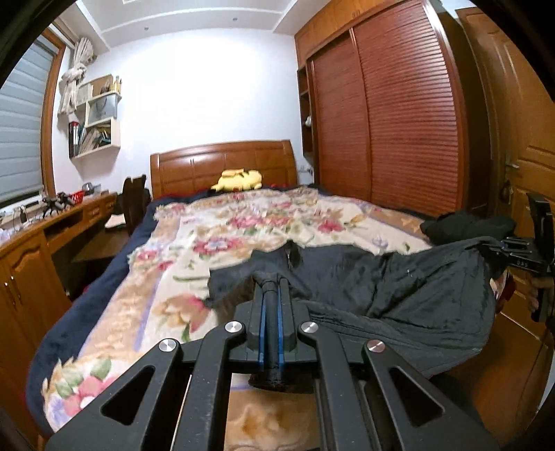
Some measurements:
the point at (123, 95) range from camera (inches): 53.0
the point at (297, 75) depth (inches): 73.6
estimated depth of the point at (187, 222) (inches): 46.5
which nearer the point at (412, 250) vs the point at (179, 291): point at (179, 291)
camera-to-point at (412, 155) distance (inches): 35.5
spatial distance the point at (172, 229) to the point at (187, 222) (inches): 4.7
